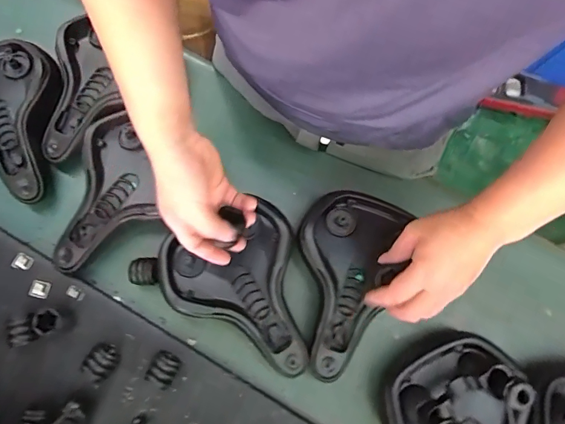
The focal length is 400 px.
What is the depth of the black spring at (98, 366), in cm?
51.5
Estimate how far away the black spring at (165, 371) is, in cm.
51.9
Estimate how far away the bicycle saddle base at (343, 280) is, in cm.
54.1
